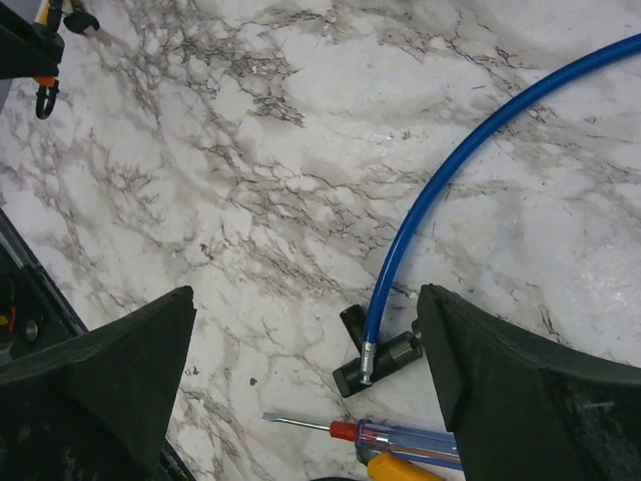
Estimate how far from the lens the blue tube at 451,170 is. In m, please. A rough figure will do. Answer: About 0.30 m.
closer one? the surface at 365,31 / the surface at 257,41 Answer: The surface at 365,31.
What's the depth of the black fitting at 377,359 in this frame, in m? A rough figure will do. Answer: About 0.31 m.
